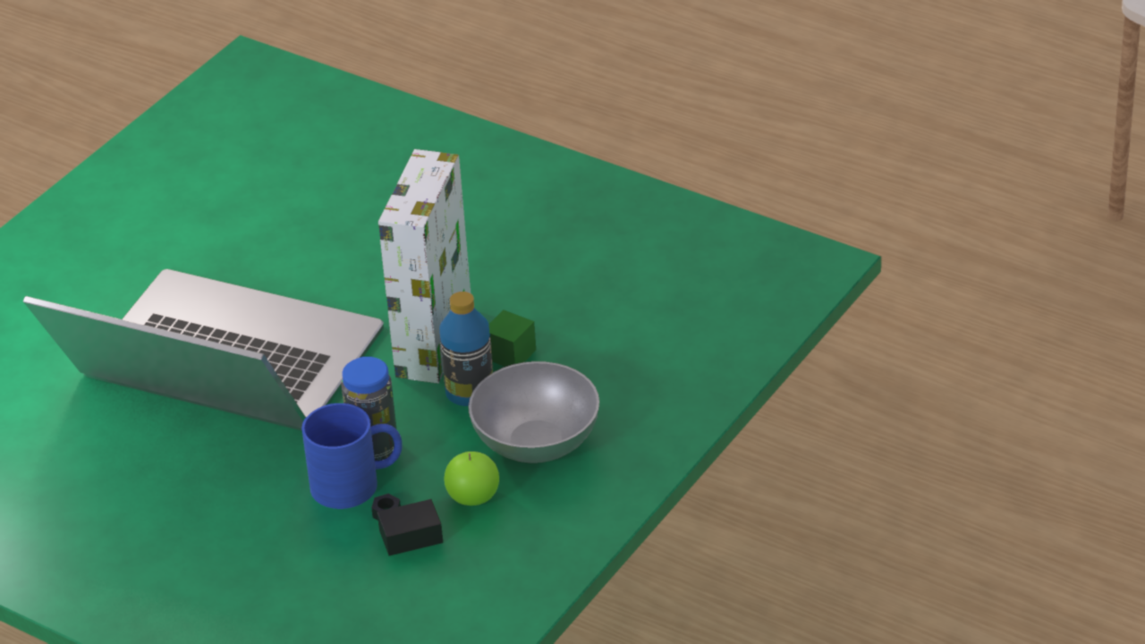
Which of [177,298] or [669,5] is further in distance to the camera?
[669,5]

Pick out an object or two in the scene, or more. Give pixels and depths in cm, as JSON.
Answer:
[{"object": "bowl", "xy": [534, 410], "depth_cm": 381.4}, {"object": "cube", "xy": [512, 339], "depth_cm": 386.2}]

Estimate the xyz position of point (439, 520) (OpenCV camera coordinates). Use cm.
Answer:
(-16.0, 23.9, 362.9)

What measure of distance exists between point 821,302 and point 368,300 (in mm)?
604

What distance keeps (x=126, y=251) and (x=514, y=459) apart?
28.59 inches

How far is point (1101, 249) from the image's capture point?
17.397 ft

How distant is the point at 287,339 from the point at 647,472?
538mm

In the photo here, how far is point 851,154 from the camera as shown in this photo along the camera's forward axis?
555.5 centimetres

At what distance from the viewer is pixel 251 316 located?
3.981 metres

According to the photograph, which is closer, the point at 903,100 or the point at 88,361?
the point at 88,361

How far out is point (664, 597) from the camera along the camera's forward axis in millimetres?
4683

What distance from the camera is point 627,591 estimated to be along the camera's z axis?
469.7 centimetres

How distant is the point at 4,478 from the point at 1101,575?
1793 mm

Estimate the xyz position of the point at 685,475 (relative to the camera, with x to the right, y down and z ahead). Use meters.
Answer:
(0.140, 0.190, 3.720)

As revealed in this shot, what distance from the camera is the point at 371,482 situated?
370.5 cm

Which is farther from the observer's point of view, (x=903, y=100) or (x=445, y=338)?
(x=903, y=100)

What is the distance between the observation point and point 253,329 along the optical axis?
3959 millimetres

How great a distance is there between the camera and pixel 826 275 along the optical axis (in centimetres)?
401.2
